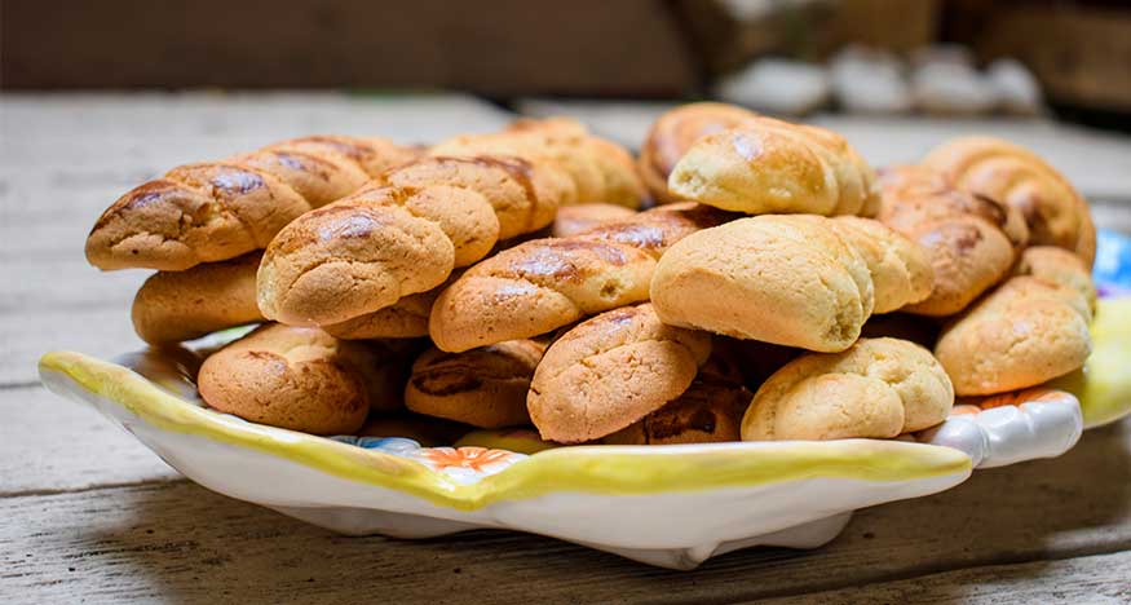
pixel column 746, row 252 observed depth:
39.2 centimetres
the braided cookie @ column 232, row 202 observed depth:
43.1 centimetres
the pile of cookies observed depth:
41.5 centimetres
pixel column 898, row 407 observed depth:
38.8 centimetres
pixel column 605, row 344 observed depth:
39.7 centimetres
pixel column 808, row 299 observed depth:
38.5 centimetres
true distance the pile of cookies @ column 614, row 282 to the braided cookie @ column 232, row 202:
10.6 centimetres
